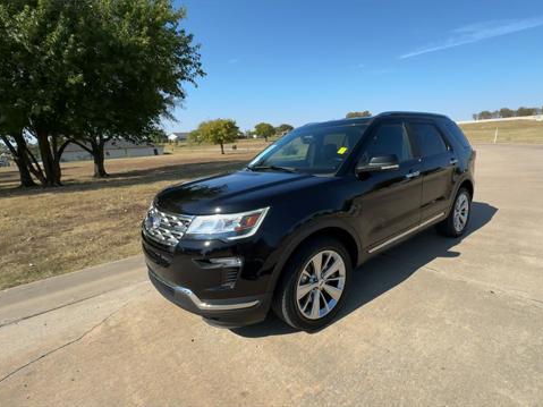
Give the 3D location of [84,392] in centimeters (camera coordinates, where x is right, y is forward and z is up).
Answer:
(-123, 244, -126)

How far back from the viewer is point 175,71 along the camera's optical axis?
797 inches

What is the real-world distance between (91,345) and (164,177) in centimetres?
1580

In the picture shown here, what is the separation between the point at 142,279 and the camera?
4208mm

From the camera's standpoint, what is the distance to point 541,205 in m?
6.45

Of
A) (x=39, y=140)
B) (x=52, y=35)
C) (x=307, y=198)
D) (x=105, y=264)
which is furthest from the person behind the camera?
(x=39, y=140)

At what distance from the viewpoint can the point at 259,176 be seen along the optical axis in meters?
3.42

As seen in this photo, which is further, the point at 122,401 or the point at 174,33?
the point at 174,33

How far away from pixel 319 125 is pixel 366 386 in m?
2.98

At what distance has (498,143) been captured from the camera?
33.6 meters

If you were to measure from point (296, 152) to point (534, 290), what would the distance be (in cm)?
278

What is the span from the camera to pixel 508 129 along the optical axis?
200 feet

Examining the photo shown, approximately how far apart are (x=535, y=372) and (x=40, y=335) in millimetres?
3862

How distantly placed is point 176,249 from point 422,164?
2969 millimetres

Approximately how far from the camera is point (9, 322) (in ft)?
11.4

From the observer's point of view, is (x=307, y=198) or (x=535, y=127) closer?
(x=307, y=198)

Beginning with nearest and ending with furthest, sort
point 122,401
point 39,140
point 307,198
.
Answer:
point 122,401 < point 307,198 < point 39,140

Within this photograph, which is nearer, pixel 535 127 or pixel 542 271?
pixel 542 271

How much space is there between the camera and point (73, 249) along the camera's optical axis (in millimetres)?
5637

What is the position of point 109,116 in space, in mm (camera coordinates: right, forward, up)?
(-6811, 15471, 3706)

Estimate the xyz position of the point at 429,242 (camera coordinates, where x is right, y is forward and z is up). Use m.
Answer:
(2.22, 4.75, -0.54)

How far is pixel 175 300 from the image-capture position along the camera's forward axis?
274 cm

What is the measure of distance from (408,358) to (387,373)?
23 centimetres
